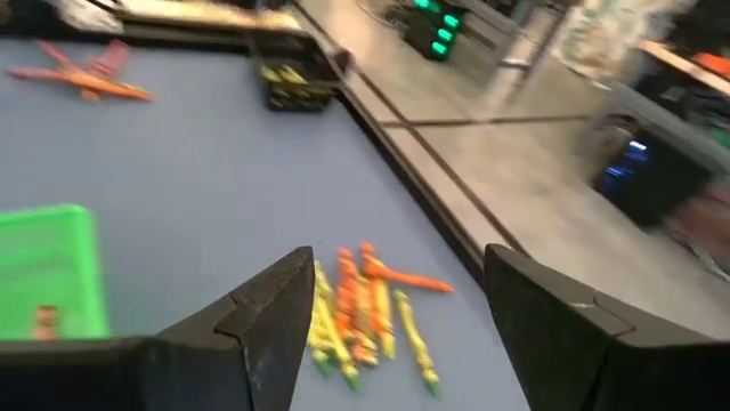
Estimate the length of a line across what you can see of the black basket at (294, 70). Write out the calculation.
Real size ~ 11.1 cm
Opposite edges: (257, 70), (335, 70)
Apparent size = 335 - 257 = 78 px
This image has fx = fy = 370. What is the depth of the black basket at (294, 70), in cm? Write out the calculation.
Depth = focal length * real size / apparent size = 370 * 11.1 / 78 = 52.7 cm
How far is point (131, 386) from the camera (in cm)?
3.5
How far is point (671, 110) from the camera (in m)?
2.473
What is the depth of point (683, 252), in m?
2.275
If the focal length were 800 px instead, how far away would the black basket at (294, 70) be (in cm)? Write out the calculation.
Depth = focal length * real size / apparent size = 800 * 11.1 / 78 = 113.8 cm
